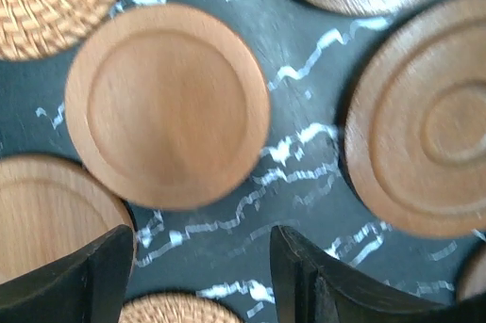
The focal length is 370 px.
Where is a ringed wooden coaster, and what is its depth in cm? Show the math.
Position in the image: (434, 120)
Opposite edges: (433, 8), (433, 235)
Span in pixels = 235 − 8 = 227 px
Physical span ≈ 10.3 cm
Depth = focal length × physical span ÷ span in pixels = 370 × 10.3 ÷ 227 = 16.8 cm
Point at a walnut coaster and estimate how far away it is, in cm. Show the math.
Position in the image: (168, 102)
Opposite edges: (121, 15), (213, 199)
Span in pixels = √((213 − 121)² + (199 − 15)²) = 206 px
Physical span ≈ 8.9 cm
Depth = focal length × physical span ÷ span in pixels = 370 × 8.9 ÷ 206 = 16.0 cm
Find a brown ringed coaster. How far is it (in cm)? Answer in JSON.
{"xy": [27, 210], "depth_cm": 18.0}
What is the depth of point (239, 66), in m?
0.156
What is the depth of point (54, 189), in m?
0.176
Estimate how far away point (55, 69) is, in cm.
16.0
